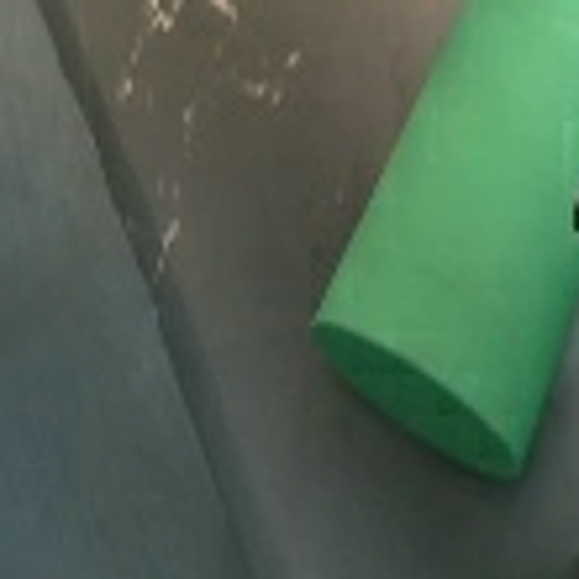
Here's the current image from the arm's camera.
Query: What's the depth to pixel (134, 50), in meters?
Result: Somewhere near 0.207 m.
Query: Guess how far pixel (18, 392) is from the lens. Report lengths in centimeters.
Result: 14.5 cm.
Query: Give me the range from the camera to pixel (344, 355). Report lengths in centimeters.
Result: 15.6 cm, roughly.
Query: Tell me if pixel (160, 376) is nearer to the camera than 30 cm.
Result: Yes
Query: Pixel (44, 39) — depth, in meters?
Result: Somewhere near 0.196 m.
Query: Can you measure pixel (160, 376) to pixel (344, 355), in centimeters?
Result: Best guess: 3.6 cm.
